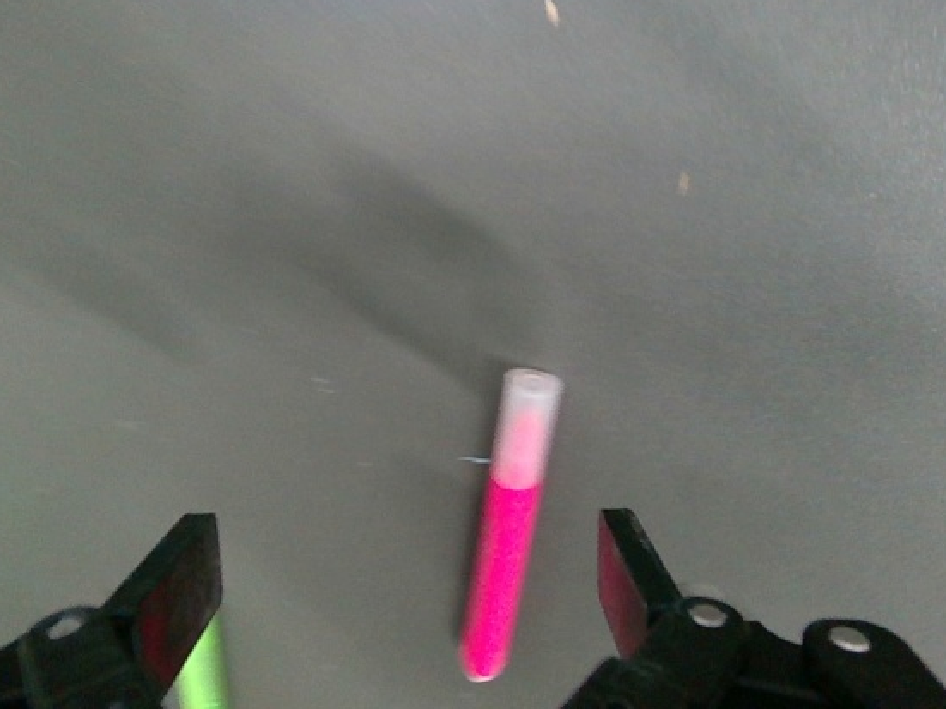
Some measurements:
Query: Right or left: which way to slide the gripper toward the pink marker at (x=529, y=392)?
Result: Right
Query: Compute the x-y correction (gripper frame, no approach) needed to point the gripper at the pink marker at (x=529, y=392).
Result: Right 3.2 centimeters / up 3.5 centimeters
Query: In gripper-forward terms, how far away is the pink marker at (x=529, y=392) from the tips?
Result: ~3.0 centimeters
